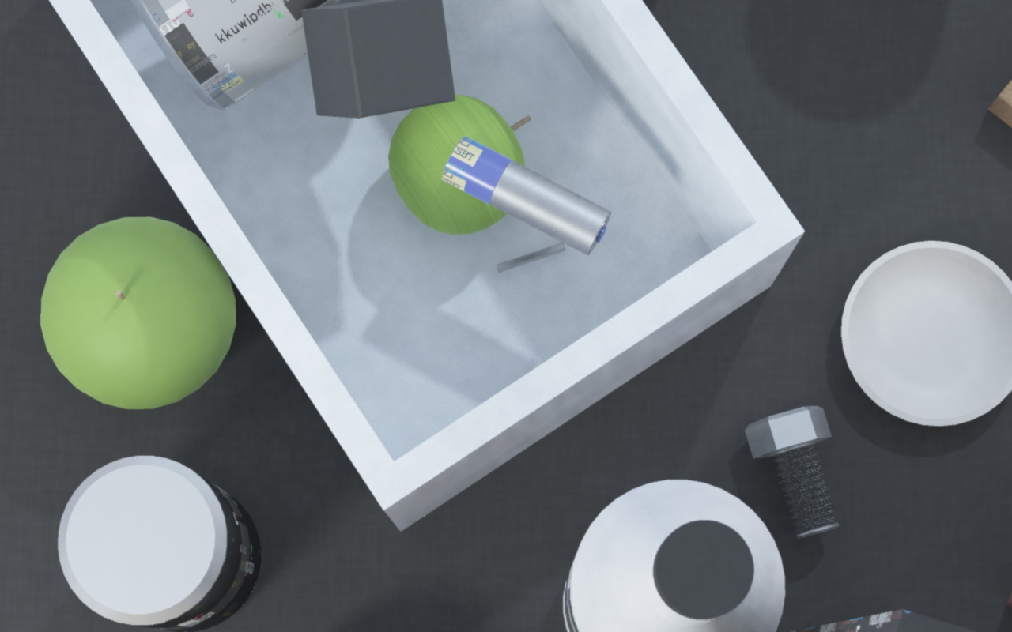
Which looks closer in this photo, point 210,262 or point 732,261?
point 732,261

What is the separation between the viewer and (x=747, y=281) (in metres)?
0.90

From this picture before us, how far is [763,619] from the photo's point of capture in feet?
2.48

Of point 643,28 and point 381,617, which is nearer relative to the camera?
point 643,28

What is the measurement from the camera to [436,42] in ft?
2.89

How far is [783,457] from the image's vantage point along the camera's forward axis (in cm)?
94.9

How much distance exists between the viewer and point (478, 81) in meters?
1.00

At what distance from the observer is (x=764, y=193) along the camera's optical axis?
2.845ft

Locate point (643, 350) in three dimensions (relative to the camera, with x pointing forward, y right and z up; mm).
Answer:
(898, 57, -14)

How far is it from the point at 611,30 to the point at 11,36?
11.54 inches

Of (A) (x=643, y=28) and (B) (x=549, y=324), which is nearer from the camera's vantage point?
(A) (x=643, y=28)

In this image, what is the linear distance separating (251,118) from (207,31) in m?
0.10

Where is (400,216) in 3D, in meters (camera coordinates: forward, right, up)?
(0.986, -0.048, 0.045)

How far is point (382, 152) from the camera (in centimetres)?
99.1

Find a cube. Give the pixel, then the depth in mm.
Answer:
(378, 57), 869 mm

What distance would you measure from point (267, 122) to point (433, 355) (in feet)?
0.43

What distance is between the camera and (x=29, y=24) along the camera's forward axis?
1.01 metres

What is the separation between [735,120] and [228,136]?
9.13 inches
